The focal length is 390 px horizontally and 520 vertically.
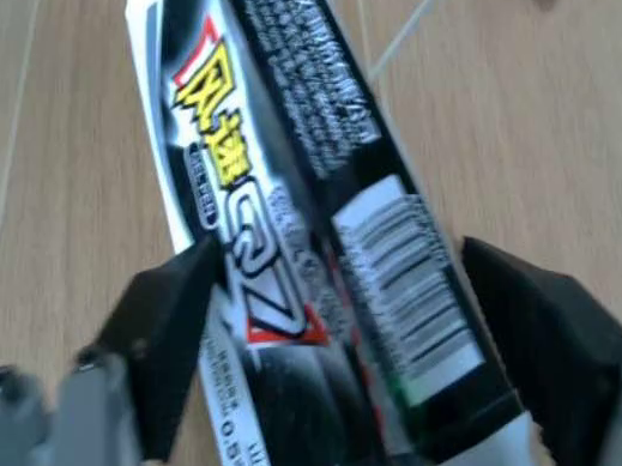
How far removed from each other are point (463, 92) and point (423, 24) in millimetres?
29

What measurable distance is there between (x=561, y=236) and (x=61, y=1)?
21.8 centimetres

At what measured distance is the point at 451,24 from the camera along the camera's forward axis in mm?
167

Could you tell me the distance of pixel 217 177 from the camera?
0.431 ft

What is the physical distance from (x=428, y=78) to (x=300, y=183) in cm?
7.5

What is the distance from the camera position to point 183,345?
101 mm

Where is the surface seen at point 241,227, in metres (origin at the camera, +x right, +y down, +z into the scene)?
(-0.023, -0.001, 0.126)

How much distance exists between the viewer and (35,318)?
0.130 m

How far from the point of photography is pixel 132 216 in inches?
5.56

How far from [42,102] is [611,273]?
22.2 cm

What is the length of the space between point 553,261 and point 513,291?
0.042m

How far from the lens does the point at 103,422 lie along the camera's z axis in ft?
0.228

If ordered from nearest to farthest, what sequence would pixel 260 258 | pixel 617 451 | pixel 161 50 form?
pixel 617 451 < pixel 260 258 < pixel 161 50

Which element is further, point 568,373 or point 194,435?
point 194,435

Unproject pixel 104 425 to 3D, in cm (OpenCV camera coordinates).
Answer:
(-3.9, 2.7, 6.9)

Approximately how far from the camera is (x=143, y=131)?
15.2 centimetres

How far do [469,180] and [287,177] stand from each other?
72 millimetres

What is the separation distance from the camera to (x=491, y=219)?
141mm

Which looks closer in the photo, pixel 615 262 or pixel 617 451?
pixel 617 451

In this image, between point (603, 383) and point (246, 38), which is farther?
point (246, 38)

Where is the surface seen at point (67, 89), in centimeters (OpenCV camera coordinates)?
(-10.1, -4.5, 15.7)

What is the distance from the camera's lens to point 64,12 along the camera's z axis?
16.9 cm

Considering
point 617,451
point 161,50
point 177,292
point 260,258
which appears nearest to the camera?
point 617,451
